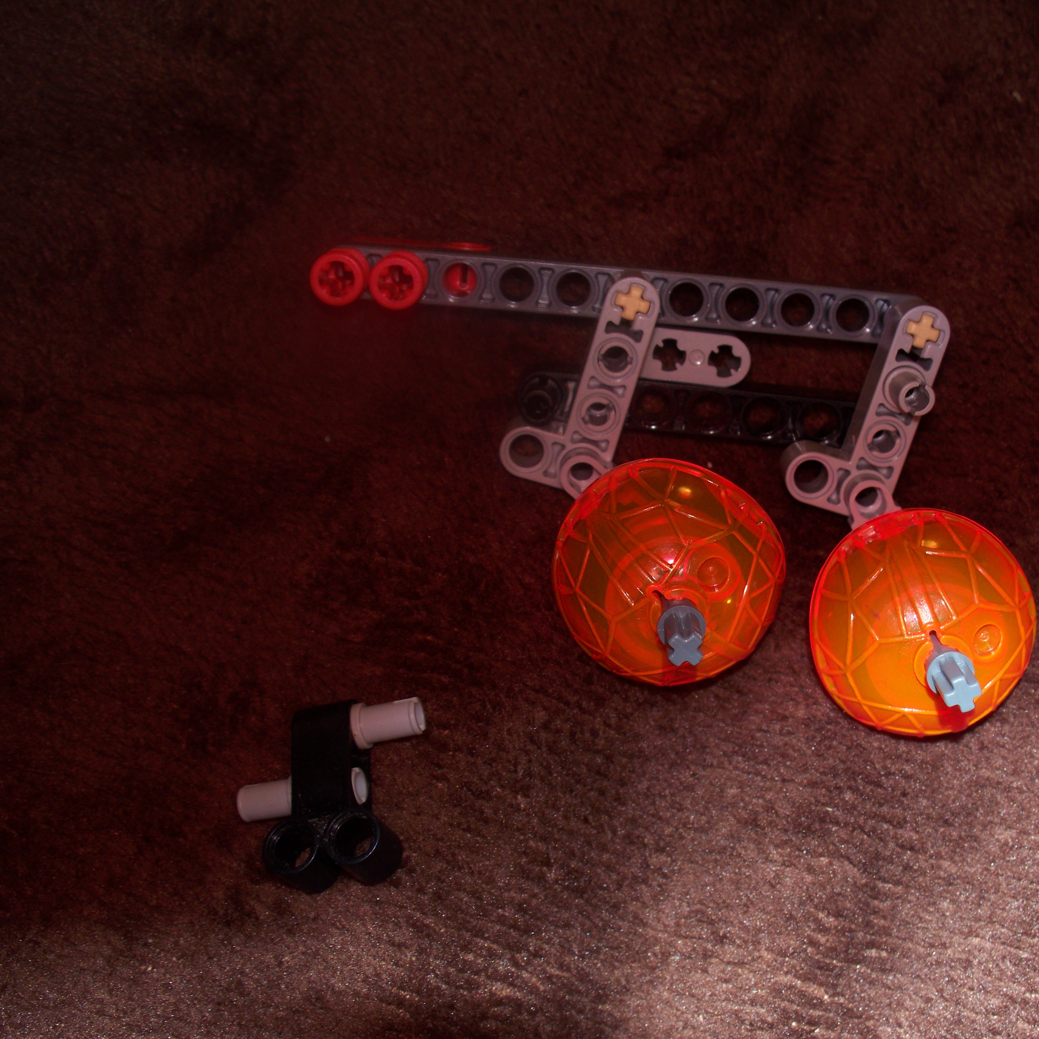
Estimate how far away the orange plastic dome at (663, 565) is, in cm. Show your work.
Edges: (552, 572), (786, 572)
True size ~ 3.1 cm
Size in pixels = 786 - 552 = 234 px
Focal length ~ 1400 px
Distance = focal length * true size / size in pixels = 1400 * 3.1 / 234 = 18.5 cm
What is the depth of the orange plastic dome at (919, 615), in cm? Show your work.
Edges: (922, 508), (922, 736)
True size ~ 3.1 cm
Size in pixels = 736 - 508 = 228 px
Distance = focal length * true size / size in pixels = 1400 * 3.1 / 228 = 19.0 cm
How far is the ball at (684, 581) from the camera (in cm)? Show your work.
Edges: (552, 571), (785, 571)
True size ~ 3.1 cm
Size in pixels = 785 - 552 = 233 px
Distance = focal length * true size / size in pixels = 1400 * 3.1 / 233 = 18.6 cm
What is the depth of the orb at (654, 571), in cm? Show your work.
Edges: (552, 571), (784, 571)
True size ~ 3.1 cm
Size in pixels = 784 - 552 = 232 px
Distance = focal length * true size / size in pixels = 1400 * 3.1 / 232 = 18.7 cm
